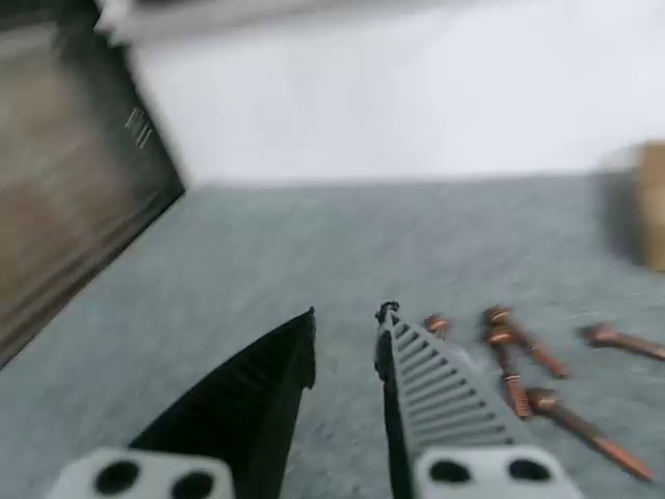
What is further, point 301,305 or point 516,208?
point 516,208

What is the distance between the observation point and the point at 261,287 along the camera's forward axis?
474mm

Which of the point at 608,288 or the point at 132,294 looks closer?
the point at 608,288

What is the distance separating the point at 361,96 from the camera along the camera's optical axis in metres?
0.574

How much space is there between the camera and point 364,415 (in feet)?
1.092

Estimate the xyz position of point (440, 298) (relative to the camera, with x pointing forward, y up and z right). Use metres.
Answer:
(0.409, -0.044, 0.093)

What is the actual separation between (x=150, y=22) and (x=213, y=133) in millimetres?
155

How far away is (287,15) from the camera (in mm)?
537

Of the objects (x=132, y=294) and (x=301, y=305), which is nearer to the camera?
(x=301, y=305)

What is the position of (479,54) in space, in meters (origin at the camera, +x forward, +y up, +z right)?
(0.508, 0.209, 0.158)

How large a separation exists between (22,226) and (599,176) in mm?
707

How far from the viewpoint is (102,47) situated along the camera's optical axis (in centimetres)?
65.4

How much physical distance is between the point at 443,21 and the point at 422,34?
0.025 metres

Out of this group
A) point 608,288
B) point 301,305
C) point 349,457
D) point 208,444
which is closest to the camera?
point 208,444

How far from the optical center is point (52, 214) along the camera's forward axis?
0.654 metres

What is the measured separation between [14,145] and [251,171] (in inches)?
11.89

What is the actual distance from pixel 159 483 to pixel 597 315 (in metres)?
0.371

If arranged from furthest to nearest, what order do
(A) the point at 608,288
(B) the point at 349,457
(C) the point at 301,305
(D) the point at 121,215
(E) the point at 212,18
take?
1. (D) the point at 121,215
2. (E) the point at 212,18
3. (C) the point at 301,305
4. (A) the point at 608,288
5. (B) the point at 349,457

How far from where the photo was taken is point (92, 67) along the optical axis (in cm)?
67.4

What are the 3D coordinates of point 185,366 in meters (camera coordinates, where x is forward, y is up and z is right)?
(0.412, -0.103, -0.130)

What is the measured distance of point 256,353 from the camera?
0.360ft

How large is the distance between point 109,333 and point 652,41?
61.0 cm

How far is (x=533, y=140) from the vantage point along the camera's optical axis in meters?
0.550
